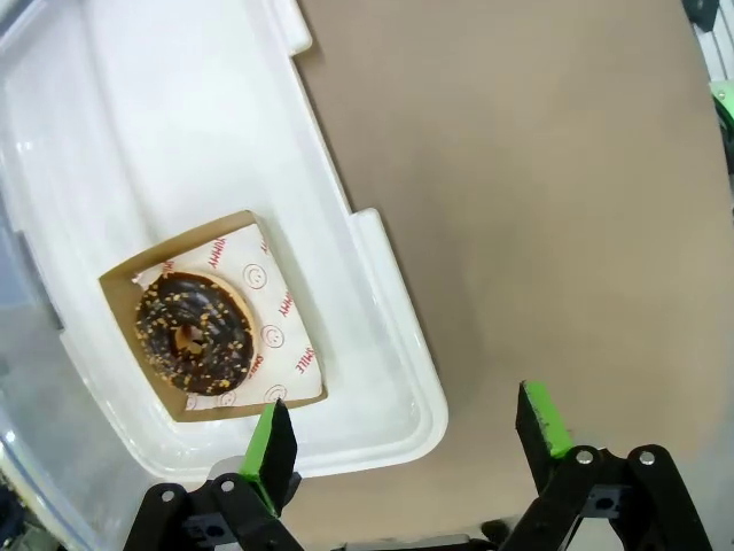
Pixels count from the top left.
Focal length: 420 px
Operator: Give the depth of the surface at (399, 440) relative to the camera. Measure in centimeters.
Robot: approximately 28.5 centimeters
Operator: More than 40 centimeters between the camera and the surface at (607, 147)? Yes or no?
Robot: no
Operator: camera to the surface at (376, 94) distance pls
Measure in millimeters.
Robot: approximately 231 millimeters
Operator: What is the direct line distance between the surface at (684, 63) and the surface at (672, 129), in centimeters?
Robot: approximately 4.9 centimeters
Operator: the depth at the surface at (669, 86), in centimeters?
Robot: approximately 19.8 centimeters
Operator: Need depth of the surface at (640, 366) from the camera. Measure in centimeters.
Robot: approximately 26.5 centimeters
